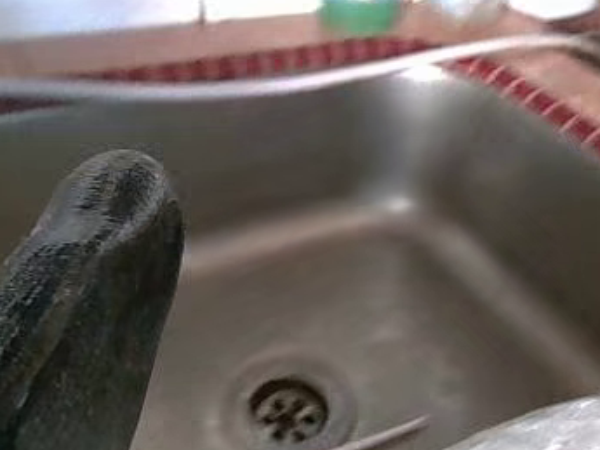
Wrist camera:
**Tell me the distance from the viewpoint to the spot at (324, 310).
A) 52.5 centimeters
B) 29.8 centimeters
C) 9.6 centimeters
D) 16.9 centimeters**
A

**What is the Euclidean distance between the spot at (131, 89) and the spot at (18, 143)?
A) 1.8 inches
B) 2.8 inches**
B

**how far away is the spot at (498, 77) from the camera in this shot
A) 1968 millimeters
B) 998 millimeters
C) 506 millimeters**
C

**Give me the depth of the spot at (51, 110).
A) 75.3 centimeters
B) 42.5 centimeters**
B

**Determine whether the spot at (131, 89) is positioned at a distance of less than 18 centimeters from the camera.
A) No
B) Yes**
A

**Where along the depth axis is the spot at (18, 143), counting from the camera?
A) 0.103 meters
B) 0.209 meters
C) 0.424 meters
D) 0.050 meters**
C

